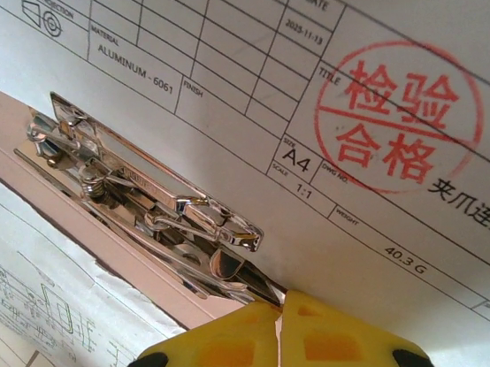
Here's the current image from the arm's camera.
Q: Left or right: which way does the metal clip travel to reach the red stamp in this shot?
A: right
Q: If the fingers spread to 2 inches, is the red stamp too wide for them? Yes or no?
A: No.
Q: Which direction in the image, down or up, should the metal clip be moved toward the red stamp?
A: up
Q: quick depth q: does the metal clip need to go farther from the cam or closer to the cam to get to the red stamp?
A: closer
